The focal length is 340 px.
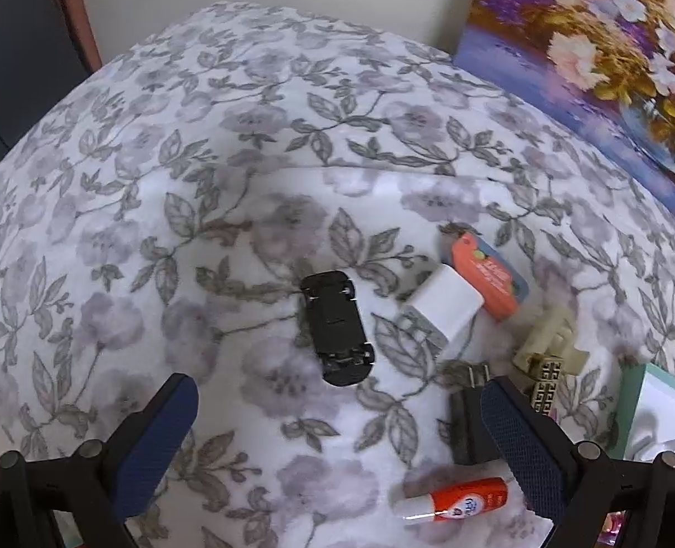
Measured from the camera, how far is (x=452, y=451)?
0.200 metres

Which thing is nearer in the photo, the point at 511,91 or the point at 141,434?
the point at 141,434

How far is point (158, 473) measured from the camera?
0.072 m

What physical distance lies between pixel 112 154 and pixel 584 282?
0.499m

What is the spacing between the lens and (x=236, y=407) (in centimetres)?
20.8

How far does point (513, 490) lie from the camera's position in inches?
7.31

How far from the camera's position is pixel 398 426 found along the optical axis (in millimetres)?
208

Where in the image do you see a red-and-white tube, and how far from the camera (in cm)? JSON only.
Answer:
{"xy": [453, 498], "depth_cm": 17.0}

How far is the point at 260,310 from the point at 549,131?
0.394m

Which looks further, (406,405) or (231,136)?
(231,136)

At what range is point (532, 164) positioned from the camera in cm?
31.2

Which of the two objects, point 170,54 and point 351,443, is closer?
point 351,443

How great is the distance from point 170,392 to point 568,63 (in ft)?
1.620

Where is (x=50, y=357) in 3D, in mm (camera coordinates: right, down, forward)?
(-245, 71, 208)

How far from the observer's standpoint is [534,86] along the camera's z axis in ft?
1.125

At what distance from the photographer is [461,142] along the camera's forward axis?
1.046 ft

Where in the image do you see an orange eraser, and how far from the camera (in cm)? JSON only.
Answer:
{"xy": [488, 280], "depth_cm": 23.1}

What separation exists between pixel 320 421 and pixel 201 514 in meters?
0.109

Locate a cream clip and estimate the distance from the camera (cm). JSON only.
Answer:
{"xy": [550, 338], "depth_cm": 20.6}

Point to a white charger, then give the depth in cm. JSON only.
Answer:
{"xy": [441, 310], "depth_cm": 21.6}

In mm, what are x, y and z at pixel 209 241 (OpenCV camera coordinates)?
(-102, -26, 258)

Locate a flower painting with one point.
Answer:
[636,50]

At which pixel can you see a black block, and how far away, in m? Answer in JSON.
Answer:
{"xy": [469, 426], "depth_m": 0.183}
